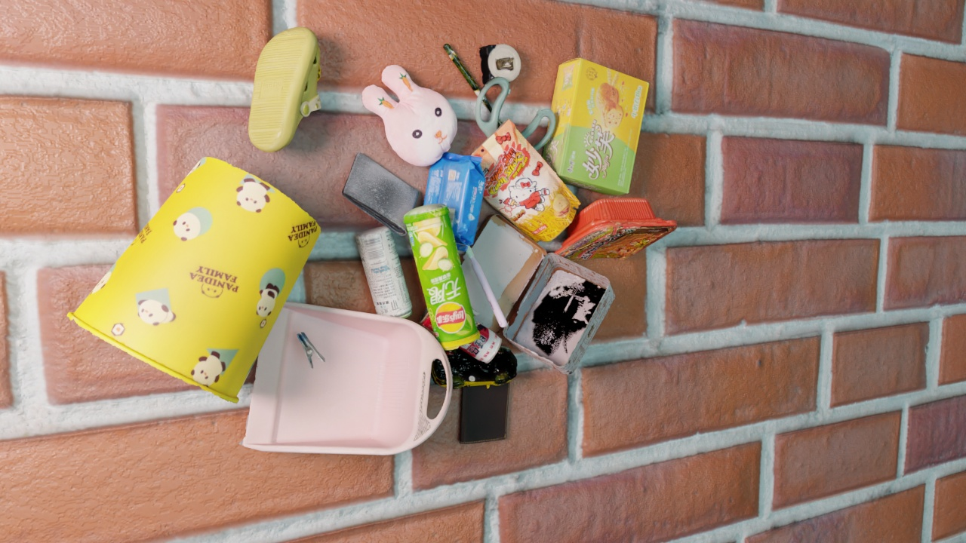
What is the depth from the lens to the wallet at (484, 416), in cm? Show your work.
Opposite edges: (483, 385), (483, 442)
Real span across the line of sight ≈ 10.0 cm
Apparent span = 442 − 385 = 57 px
Focal length ≈ 690 px
Depth = focal length × real span / apparent span = 690 × 10.0 / 57 = 121.1 cm
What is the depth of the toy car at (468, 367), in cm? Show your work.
Opposite edges: (431, 371), (517, 365)
Real span across the line of sight ≈ 14.7 cm
Apparent span = √((517 − 431)² + (371 − 365)²) = 86 px
Depth = focal length × real span / apparent span = 690 × 14.7 / 86 = 117.9 cm
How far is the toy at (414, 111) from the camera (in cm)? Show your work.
Opposite edges: (367, 86), (440, 158)
Real span across the line of sight ≈ 16.2 cm
Apparent span = √((440 − 367)² + (158 − 86)²) = 103 px
Depth = focal length × real span / apparent span = 690 × 16.2 / 103 = 108.5 cm
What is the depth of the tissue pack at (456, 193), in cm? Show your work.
Opposite edges: (475, 156), (459, 250)
Real span across the line of sight ≈ 15.5 cm
Apparent span = √((475 − 459)² + (250 − 156)²) = 95 px
Depth = focal length × real span / apparent span = 690 × 15.5 / 95 = 112.6 cm
